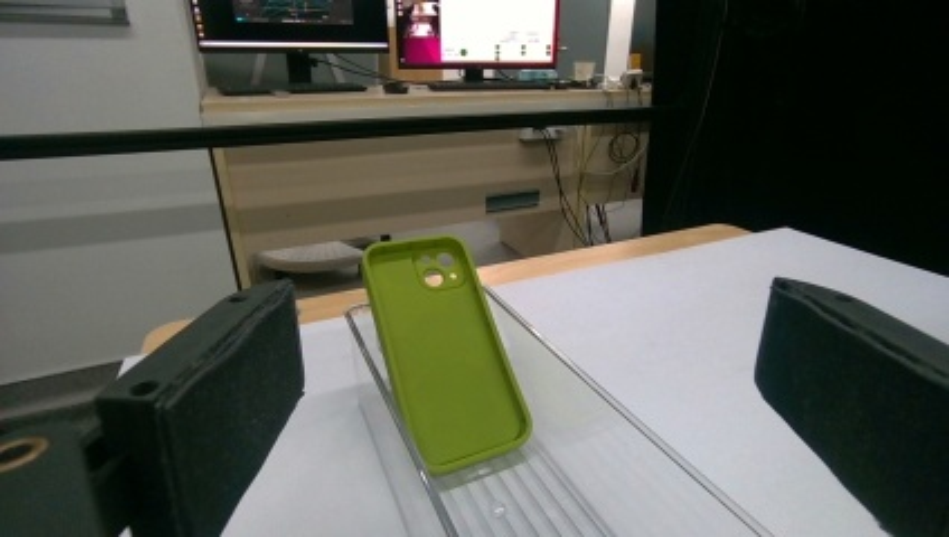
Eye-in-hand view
How big is the green case along its longest side (cm)? Return JSON. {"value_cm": 15.2}
open gripper how much for the green case (cm)? Return JSON. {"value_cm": 7.4}
what depth is the green case at
[cm] Return JSON. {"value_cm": 29.2}
